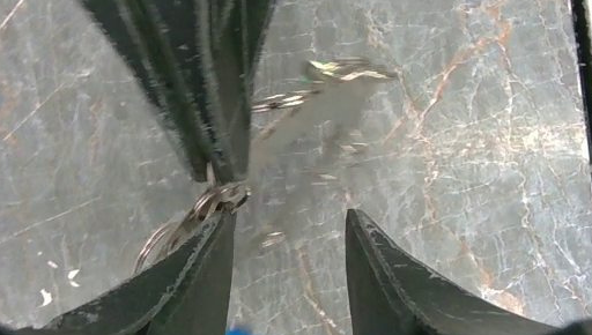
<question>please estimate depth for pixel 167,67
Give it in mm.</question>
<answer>105 millimetres</answer>
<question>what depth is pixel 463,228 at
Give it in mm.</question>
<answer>298 millimetres</answer>
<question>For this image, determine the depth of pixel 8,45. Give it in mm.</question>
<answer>379 millimetres</answer>
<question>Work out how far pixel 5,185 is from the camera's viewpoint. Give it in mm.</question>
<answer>360 millimetres</answer>
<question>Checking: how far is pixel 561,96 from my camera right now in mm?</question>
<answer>298 millimetres</answer>
